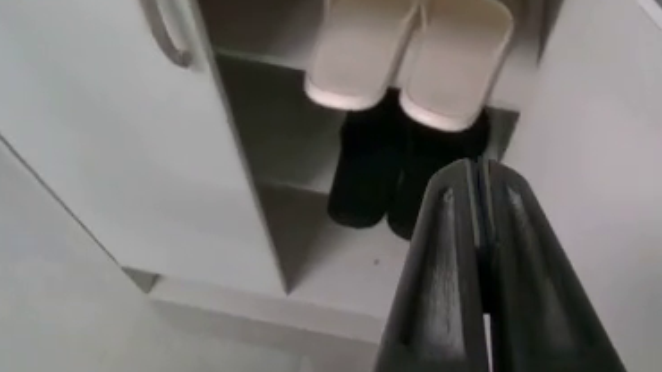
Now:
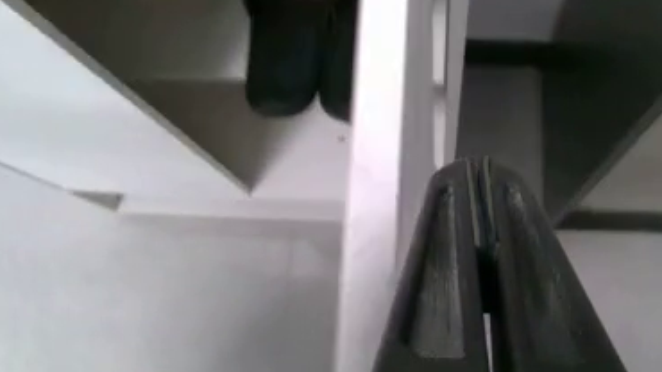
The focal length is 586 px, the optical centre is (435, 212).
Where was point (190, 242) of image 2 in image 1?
[205, 340]
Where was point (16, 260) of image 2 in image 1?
[35, 329]
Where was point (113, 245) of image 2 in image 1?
[131, 331]
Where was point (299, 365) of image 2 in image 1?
out of view
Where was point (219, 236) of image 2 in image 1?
[233, 339]
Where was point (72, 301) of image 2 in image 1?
out of view
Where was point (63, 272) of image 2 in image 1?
[76, 349]
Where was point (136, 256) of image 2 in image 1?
[150, 345]
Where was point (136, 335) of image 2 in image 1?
out of view
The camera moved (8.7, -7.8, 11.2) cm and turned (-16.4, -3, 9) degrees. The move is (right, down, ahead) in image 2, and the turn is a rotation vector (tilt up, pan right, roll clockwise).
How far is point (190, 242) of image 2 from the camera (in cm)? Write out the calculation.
In image 1: (205, 340)
Lens distortion: small
Corrected for the turn = (205, 340) rotated by (16.4, 3, -9) degrees = (254, 200)
Disparity in x = 254 − 190 = 64 px
Pixels from centre = 254 − 435 = -181 px
Depth = (focal length × move right − pixels from centre × move ahead) ÷ disparity = (586 × 8.7 − (-181) × 11.2) ÷ 64 = (5098.2 − (-2027.2)) ÷ 64 = 7125.4 ÷ 64 = 111.3 cm
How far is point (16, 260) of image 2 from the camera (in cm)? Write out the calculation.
In image 1: (35, 329)
Lens distortion: small
Corrected for the turn = (35, 329) rotated by (16.4, 3, -9) degrees = (98, 214)
Disparity in x = 98 − 16 = 82 px
Pixels from centre = 98 − 435 = -337 px
Depth = (focal length × move right − pixels from centre × move ahead) ÷ disparity = (586 × 8.7 − (-337) × 11.2) ÷ 82 = (5098.2 − (-3774.4)) ÷ 82 = 8872.6 ÷ 82 = 108.2 cm
